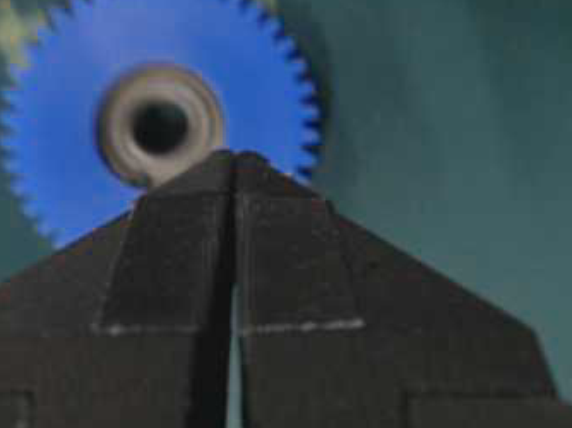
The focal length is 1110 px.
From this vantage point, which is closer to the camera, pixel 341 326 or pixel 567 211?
pixel 341 326

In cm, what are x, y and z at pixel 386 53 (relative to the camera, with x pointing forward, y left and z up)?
(30.6, -2.8, 4.4)

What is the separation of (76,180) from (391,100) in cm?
8.8

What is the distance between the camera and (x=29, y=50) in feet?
0.97

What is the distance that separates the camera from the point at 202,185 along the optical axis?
5.32 inches

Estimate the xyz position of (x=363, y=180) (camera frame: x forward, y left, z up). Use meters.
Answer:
(0.308, -0.021, 0.009)

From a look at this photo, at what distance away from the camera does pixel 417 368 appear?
8.6 cm

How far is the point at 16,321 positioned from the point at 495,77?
23.1cm

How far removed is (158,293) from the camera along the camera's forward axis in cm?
10.0

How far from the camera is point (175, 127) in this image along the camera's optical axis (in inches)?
11.93

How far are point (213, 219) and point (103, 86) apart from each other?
0.583ft

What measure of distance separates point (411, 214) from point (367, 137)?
0.02m

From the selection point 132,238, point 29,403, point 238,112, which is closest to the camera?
point 29,403

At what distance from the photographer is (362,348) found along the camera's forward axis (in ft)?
0.29

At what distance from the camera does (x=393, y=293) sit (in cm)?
10.1

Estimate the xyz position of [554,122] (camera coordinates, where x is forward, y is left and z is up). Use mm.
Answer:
(304, -73, 25)

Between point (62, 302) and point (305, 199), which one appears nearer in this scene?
point (62, 302)

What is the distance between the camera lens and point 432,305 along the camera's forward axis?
0.321 ft

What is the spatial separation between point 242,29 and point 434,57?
54 mm

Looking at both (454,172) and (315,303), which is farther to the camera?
(454,172)

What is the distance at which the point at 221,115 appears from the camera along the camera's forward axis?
0.29m

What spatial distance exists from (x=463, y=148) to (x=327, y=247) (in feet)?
0.65

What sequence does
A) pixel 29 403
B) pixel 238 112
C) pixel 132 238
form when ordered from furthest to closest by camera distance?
pixel 238 112, pixel 132 238, pixel 29 403
